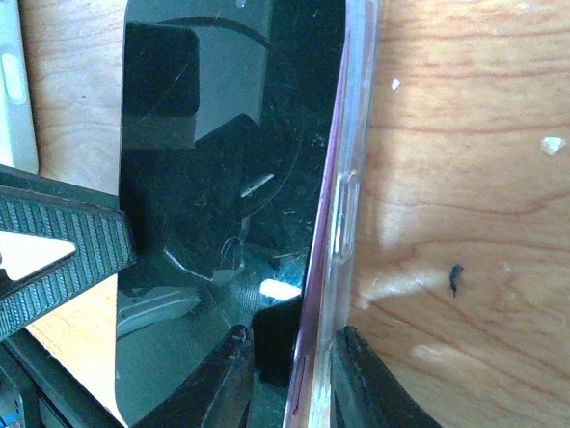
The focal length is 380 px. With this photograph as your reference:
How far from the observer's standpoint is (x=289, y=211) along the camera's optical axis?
0.086 metres

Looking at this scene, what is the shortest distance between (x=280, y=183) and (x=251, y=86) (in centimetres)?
2.3

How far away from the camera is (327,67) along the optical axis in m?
0.076

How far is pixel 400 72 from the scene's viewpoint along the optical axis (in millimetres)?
79

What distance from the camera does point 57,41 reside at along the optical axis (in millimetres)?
166

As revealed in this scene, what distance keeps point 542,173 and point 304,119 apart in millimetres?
46

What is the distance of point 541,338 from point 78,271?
0.115 metres

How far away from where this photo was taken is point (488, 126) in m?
0.070

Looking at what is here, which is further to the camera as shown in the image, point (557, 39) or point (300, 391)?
point (300, 391)

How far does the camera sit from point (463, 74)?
71 millimetres

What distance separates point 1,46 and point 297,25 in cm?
17.1

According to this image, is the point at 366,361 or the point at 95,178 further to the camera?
the point at 95,178

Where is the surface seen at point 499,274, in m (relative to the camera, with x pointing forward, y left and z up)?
(0.073, -0.042, -0.012)

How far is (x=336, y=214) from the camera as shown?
0.084m

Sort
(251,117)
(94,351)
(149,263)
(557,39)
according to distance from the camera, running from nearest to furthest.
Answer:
(557,39), (251,117), (149,263), (94,351)

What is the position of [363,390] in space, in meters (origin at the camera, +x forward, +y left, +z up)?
(0.062, -0.013, -0.029)

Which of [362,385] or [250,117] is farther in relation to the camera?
[250,117]

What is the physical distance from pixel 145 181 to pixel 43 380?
0.681 feet

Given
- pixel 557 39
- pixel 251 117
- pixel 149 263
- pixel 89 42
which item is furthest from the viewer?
pixel 89 42

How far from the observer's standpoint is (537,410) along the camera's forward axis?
7.3cm

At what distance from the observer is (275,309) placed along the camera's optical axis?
9.2 centimetres

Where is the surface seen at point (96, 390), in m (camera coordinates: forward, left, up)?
(0.201, 0.100, -0.094)

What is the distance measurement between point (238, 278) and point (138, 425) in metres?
0.047
